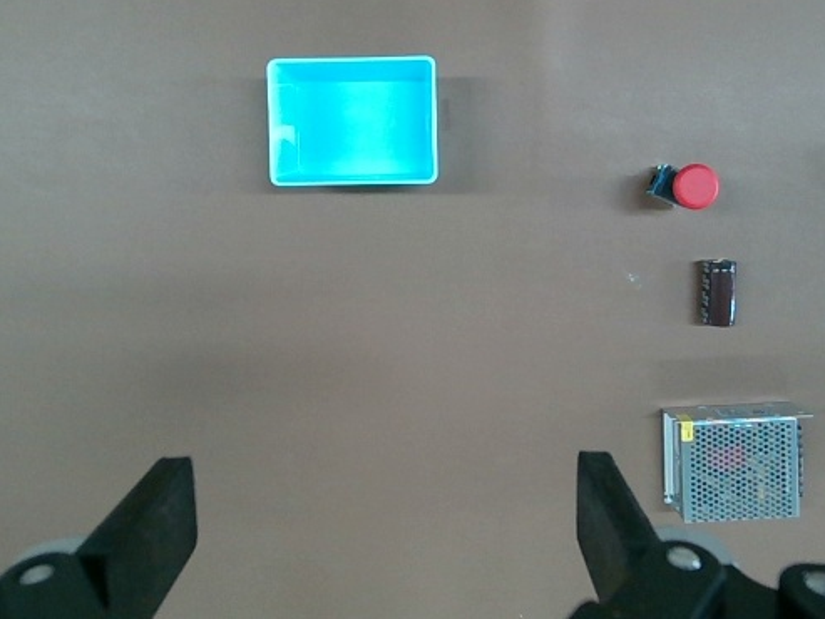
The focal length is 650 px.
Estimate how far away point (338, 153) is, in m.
0.627
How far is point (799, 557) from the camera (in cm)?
64.6
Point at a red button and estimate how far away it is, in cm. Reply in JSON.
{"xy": [695, 183], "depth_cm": 54.7}
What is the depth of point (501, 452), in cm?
64.3
